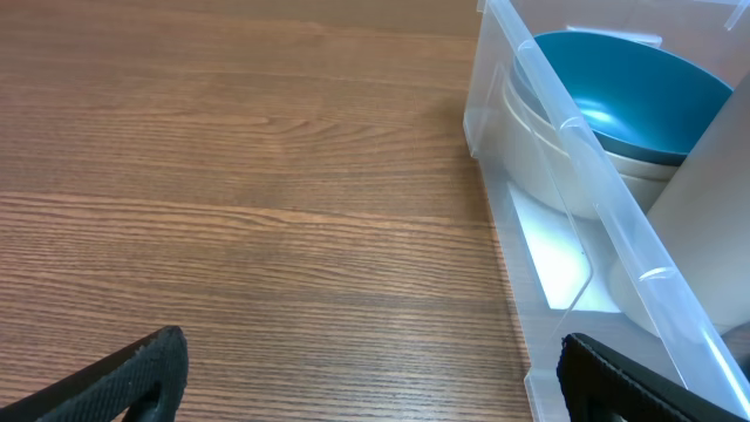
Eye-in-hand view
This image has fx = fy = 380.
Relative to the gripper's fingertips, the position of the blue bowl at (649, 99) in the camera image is higher.
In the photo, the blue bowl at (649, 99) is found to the right of the gripper.
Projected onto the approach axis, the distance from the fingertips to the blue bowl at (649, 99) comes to 27.6cm.
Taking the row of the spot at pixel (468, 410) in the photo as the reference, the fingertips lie above it.
